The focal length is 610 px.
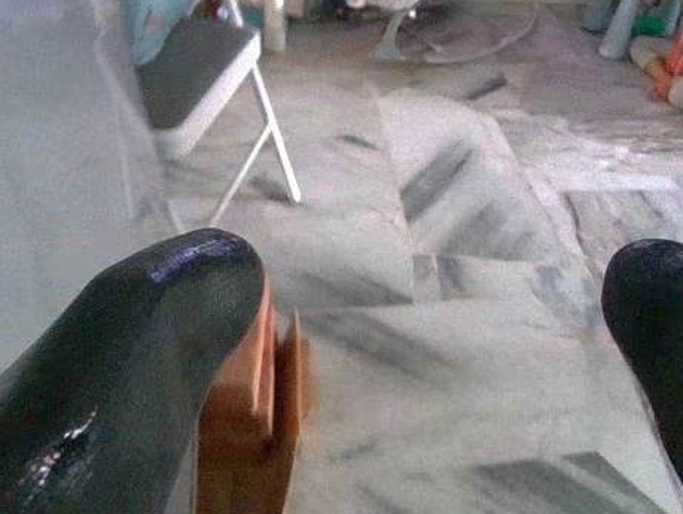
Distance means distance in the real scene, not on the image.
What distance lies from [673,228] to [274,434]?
95.3 cm

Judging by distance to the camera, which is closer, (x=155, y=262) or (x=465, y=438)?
(x=155, y=262)

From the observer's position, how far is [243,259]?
0.318 feet

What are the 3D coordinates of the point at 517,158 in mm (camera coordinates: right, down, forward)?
(424, -237, 1425)

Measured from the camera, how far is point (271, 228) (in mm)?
1221

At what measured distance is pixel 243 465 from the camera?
2.720 feet

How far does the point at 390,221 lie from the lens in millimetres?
1245

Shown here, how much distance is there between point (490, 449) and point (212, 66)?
705 millimetres

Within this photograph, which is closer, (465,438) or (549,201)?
(465,438)

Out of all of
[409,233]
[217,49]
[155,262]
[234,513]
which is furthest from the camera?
[409,233]

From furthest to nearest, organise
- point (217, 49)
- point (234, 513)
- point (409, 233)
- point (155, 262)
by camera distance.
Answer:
1. point (409, 233)
2. point (217, 49)
3. point (234, 513)
4. point (155, 262)

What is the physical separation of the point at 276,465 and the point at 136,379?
2.636 feet

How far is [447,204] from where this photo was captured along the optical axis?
1287 millimetres

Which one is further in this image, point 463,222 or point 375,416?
point 463,222

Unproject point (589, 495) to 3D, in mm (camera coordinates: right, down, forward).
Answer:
(349, 334, 836)

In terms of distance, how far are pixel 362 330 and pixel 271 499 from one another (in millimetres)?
338

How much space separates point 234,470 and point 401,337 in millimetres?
344

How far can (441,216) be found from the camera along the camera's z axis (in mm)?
1256

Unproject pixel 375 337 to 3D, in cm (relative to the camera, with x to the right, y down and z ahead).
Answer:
(5.8, 13.4, 102.0)

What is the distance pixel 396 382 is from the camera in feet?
3.141

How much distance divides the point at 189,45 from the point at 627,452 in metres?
0.915

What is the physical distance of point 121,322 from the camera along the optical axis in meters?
0.068

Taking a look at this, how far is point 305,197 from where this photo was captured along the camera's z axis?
1297 millimetres
